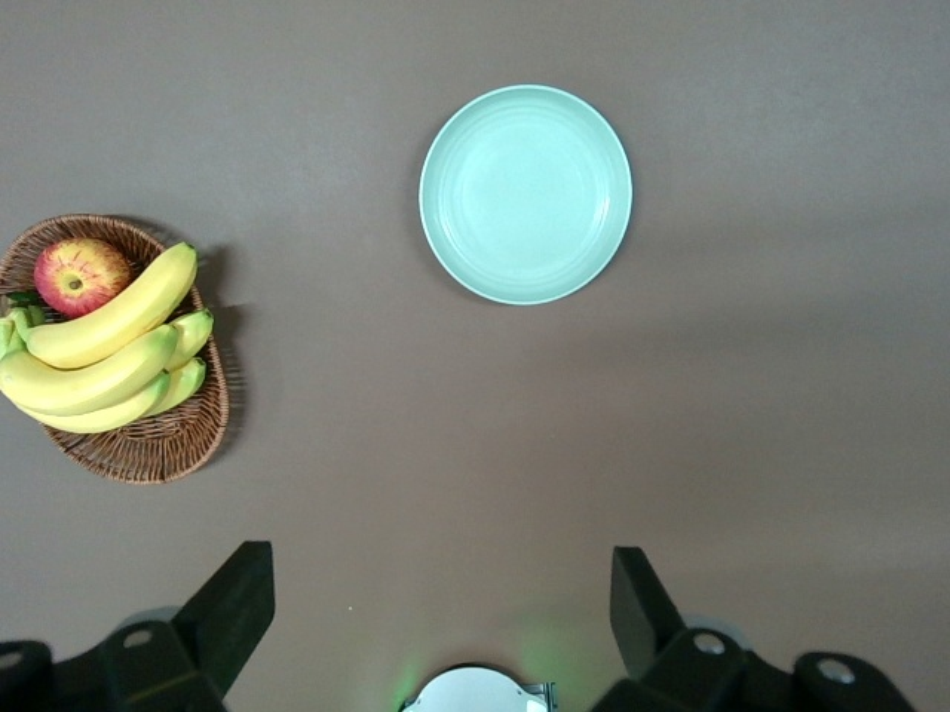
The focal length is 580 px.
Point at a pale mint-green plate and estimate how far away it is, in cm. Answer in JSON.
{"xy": [526, 186], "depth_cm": 55.3}
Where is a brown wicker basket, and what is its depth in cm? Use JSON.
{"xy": [164, 448], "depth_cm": 61.2}
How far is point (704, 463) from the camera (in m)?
0.639
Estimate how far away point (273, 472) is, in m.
0.639
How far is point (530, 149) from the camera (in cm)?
54.4
